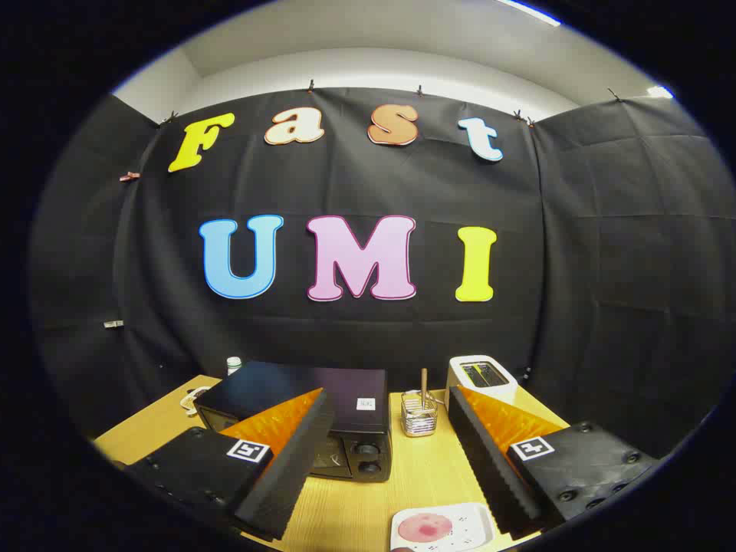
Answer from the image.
What depth would a depth sensor at the camera report for the spot at pixel (391, 372) (mm)? No need to be exact.

819 mm

Estimate the camera's range to the spot at pixel (341, 241). Report lengths in mm. No need to be exact.

834 mm

How far does the spot at pixel (530, 299) sit from the spot at pixel (471, 160) (mm)? No need to be exact.

738 mm

Of the two, the spot at pixel (300, 126) and the spot at pixel (326, 465), which is closest to the camera?

the spot at pixel (326, 465)

